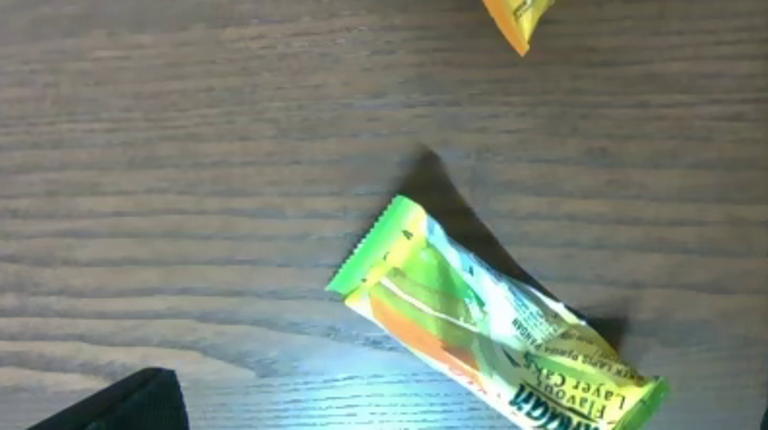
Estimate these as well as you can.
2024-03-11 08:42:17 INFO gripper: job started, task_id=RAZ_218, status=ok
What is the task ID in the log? The task ID is RAZ_218.
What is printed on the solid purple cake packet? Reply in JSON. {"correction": "The cake packet is not solid purple; it is mainly green and yellow.", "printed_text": "Layer Cake"}
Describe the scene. A brightly coloured snack packet lies at an angle on a brown wood-grain surface, casting a dark shadow. Part of another orange and yellow item shows at the top edge, and a black gripper part is at the lower left. A bright patch of light reflects off the surface near the bottom.
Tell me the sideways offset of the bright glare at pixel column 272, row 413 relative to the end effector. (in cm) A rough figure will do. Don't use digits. Left eight centimetres
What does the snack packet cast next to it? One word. Shadow
